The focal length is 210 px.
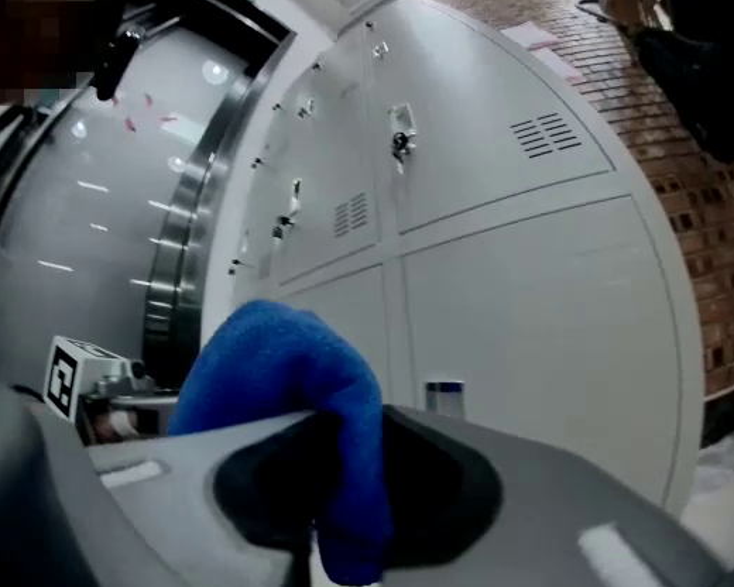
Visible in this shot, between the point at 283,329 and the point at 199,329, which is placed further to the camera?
the point at 199,329

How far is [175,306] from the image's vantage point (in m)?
0.524

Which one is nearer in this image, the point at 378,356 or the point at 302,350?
the point at 302,350

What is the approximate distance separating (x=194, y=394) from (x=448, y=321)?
0.700ft

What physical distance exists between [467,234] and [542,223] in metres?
0.077

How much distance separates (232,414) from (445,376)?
19.1cm

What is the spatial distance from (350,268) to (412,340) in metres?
0.142

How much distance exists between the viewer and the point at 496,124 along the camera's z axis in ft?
0.687

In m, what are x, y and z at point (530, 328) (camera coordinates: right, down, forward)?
(0.146, 0.030, 0.163)

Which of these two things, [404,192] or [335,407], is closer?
[335,407]

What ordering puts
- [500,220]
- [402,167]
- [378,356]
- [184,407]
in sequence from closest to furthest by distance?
[184,407] < [500,220] < [378,356] < [402,167]

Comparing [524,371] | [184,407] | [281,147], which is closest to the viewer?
[184,407]

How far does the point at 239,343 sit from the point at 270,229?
0.530m

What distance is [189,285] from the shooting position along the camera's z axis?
0.558m

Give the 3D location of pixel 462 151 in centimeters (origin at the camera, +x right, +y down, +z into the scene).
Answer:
(12.3, -18.3, 23.4)

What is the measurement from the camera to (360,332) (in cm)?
27.9

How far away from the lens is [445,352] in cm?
20.7

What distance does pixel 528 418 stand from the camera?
0.146 meters

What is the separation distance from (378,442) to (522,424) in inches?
6.11

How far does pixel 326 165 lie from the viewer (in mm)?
419

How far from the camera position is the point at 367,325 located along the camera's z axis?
0.900 ft

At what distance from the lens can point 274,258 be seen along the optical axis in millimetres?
477

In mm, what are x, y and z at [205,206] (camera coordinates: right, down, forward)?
(-582, -320, 631)
